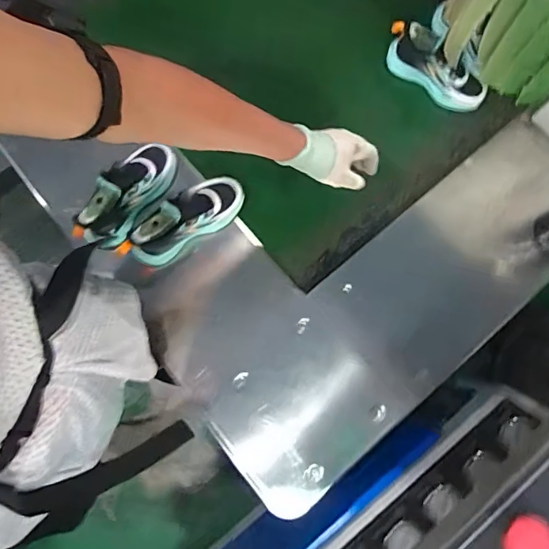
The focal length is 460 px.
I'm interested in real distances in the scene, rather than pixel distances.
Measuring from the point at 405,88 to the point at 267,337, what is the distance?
543mm

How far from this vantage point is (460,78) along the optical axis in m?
0.822

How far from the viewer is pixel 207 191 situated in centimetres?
73.4

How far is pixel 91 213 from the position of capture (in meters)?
0.685

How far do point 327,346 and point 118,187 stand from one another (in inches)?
15.86

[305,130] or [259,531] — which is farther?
[259,531]

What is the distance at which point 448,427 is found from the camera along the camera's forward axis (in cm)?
84.8

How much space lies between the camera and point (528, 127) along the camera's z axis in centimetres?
82.4

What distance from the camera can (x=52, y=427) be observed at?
17.58 inches

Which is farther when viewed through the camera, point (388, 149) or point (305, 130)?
point (388, 149)

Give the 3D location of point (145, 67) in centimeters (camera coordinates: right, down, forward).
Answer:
(-11.2, -18.0, 38.7)

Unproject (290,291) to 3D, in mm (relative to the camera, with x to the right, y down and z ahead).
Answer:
(27, 26, 778)

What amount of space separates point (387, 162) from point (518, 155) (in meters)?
0.221

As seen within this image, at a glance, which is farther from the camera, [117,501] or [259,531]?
[117,501]

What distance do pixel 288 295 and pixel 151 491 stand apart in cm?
95.1

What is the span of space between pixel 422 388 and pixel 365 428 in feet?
0.350

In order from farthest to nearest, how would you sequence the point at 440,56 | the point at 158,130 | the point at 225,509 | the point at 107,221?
the point at 225,509 > the point at 440,56 > the point at 107,221 > the point at 158,130

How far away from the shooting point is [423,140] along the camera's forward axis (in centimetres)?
85.2

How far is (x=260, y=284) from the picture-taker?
79.0 cm

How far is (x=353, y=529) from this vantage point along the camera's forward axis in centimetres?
79.4

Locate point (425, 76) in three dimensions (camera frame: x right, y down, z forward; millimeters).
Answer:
(278, -367, 834)

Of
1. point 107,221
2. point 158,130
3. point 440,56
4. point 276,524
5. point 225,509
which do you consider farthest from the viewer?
point 225,509

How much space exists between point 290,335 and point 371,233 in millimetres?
233
